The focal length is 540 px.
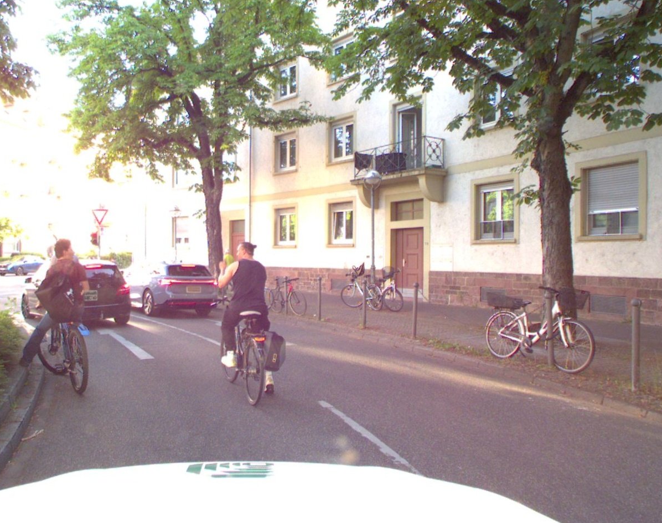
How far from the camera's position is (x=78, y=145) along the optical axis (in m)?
17.5

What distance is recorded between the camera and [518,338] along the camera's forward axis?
27.9 ft

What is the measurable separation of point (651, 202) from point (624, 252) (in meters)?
1.12

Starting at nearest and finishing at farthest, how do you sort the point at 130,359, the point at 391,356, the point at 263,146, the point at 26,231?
the point at 130,359 < the point at 391,356 < the point at 263,146 < the point at 26,231

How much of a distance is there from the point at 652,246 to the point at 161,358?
10073mm

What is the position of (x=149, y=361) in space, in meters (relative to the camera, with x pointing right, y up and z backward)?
(-2.75, -1.47, -7.67)

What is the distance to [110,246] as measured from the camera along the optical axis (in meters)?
62.7

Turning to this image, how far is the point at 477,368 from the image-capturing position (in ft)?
27.1

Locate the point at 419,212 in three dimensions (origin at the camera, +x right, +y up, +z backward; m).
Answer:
(2.79, 1.67, -19.51)

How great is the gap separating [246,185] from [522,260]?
1268cm

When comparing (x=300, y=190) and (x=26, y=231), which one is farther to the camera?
(x=26, y=231)

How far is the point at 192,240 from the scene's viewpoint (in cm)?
2569

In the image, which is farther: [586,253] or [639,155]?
[586,253]

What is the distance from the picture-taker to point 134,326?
37.4 feet

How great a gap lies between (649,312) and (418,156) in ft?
29.9

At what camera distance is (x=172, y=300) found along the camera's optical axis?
1321 centimetres

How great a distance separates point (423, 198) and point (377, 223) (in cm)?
203

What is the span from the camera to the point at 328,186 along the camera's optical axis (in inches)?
814

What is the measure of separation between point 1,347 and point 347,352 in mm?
5396

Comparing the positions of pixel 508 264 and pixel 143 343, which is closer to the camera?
pixel 143 343

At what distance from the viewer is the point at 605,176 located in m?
13.3

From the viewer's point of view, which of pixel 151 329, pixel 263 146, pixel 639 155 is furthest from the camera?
pixel 263 146

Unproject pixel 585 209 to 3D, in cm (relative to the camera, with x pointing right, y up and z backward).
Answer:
(552, 118, -1361)
